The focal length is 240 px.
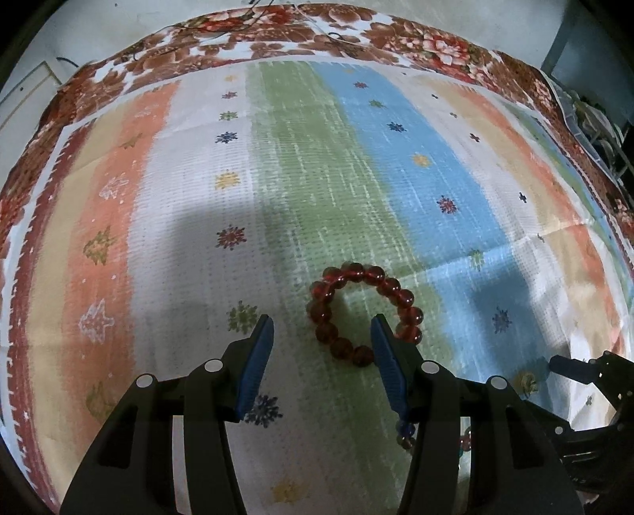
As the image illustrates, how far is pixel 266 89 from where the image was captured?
26.5cm

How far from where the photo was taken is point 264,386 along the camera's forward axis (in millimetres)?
127

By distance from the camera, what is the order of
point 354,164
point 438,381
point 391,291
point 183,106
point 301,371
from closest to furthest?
point 438,381
point 301,371
point 391,291
point 354,164
point 183,106

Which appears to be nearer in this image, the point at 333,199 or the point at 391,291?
the point at 391,291

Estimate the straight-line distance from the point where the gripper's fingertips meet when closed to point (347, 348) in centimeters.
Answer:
2.7

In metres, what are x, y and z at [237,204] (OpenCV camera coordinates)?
(-0.066, -0.045, 0.179)

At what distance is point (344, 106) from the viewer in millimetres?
258

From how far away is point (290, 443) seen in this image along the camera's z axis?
112 millimetres

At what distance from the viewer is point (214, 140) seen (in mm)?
211

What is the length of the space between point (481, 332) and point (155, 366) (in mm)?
235

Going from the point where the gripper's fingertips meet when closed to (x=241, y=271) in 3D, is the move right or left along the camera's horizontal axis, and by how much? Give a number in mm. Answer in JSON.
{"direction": "left", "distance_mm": 53}

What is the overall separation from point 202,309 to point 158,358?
0.047 m

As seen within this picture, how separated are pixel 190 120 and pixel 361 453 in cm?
35.7

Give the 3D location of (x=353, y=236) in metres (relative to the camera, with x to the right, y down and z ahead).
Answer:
(0.024, -0.018, 0.177)

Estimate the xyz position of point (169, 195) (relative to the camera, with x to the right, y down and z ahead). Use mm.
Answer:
(-132, -58, 177)

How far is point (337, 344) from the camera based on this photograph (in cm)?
14.2

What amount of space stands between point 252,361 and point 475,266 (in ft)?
0.607

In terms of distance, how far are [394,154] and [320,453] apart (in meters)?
0.262

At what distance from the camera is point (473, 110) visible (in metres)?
0.326

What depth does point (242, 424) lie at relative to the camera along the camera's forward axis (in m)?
0.114

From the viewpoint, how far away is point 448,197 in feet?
0.682

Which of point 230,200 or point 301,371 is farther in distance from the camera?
point 230,200

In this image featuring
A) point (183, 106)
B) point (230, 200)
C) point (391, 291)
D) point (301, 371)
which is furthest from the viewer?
point (183, 106)

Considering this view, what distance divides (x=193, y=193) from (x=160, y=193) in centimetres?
3.6

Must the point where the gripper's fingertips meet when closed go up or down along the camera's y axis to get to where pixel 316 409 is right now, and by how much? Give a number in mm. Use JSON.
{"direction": "down", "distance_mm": 51}

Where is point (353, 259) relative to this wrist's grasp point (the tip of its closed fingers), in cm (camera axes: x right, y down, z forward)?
(2.3, -3.6, 3.9)
